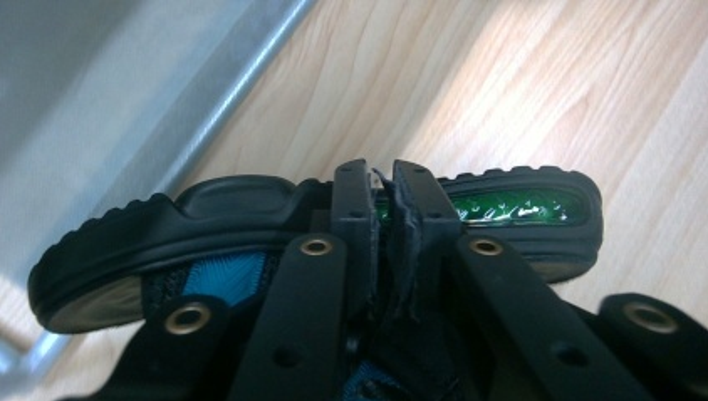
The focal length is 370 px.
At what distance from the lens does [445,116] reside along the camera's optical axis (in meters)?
0.195

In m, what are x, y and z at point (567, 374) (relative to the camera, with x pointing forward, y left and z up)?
(0.048, -0.029, -0.023)

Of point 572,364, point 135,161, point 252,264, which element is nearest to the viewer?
point 572,364

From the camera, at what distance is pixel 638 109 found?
19.8 cm

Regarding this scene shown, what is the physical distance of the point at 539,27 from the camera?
20.4cm

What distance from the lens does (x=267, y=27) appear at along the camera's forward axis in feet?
0.653

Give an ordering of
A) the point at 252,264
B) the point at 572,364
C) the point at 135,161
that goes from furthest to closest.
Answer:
the point at 135,161
the point at 252,264
the point at 572,364

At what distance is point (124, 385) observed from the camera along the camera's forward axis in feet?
0.163

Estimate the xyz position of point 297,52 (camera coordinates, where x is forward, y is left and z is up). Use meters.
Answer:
(0.198, 0.031, 0.080)

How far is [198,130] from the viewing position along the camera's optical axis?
190 millimetres

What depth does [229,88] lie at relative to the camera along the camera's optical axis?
19.4cm

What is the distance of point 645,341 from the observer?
0.057m

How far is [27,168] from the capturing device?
0.610 ft

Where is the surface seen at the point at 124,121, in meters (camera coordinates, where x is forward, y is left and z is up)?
(0.190, 0.120, 0.041)

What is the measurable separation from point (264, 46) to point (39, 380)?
19.4cm

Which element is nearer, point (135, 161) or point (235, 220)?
point (235, 220)

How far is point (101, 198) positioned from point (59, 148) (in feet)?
0.118

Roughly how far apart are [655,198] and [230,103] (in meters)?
0.231

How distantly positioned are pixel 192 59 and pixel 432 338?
18.7cm

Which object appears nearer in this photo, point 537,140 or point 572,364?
point 572,364

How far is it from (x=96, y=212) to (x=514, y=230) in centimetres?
19.4

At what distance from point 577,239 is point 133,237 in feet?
0.455

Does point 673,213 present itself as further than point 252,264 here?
Yes
